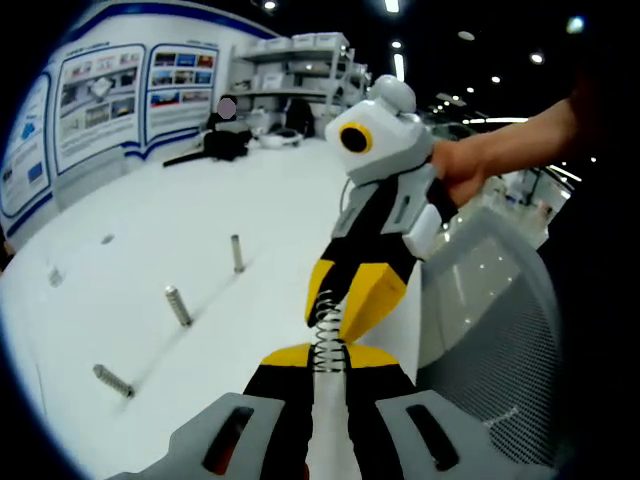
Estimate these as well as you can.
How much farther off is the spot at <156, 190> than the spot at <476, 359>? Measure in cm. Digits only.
31.3
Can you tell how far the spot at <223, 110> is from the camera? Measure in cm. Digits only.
199.3
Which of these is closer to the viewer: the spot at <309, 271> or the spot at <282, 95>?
spot at <309, 271>
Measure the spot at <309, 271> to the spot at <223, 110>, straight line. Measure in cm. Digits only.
265.8
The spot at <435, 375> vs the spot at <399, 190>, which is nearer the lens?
spot at <399, 190>
